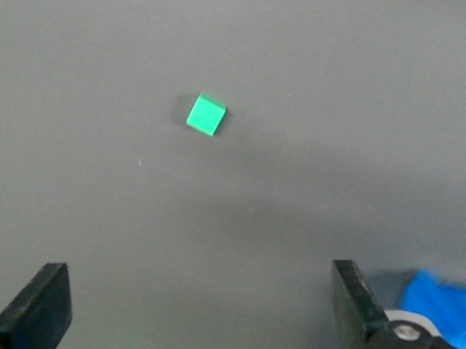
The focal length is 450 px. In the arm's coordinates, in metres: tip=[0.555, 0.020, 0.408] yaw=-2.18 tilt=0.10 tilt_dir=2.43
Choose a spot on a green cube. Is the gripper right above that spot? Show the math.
Green cube: pixel (206, 114)
Going straight down, the gripper lands at: (225, 108)
Gap right in the image ≈ -0.024 m
Gap up in the image ≈ -0.007 m
Image right, in the arm's axes = (cos(yaw), sin(yaw)) = (cos(-2.18), sin(-2.18)) = (-0.572, -0.820)
Image up, in the arm's axes = (-sin(yaw), cos(yaw)) = (0.820, -0.572)
Move = gap right × image right + gap up × image up = -0.024 × (-0.572, -0.820) + (-0.007) × (0.820, -0.572) = (0.008, 0.024) m
Goal = tip + move = (0.555, 0.020) + (0.008, 0.024) = (0.563, 0.044) m
Length of the move = √(0.008² + 0.024²) = 0.025 m
Lined up (within 0.02 m)? 0.025 ≥ 0.02, so no
